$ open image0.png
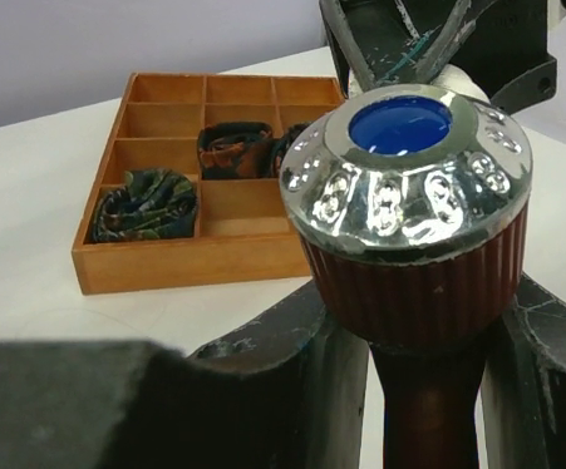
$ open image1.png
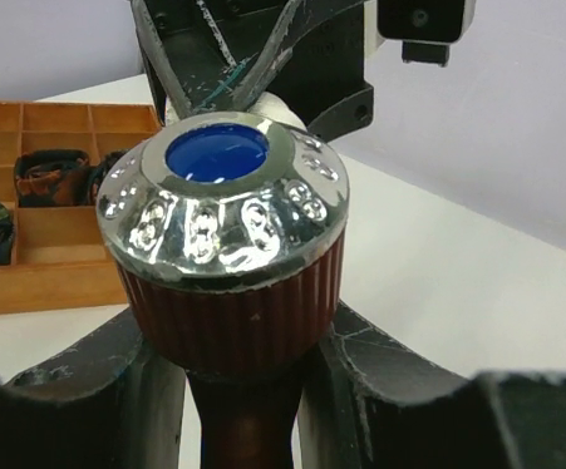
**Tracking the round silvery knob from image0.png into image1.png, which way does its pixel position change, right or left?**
left

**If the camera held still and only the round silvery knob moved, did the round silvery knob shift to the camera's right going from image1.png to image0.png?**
yes

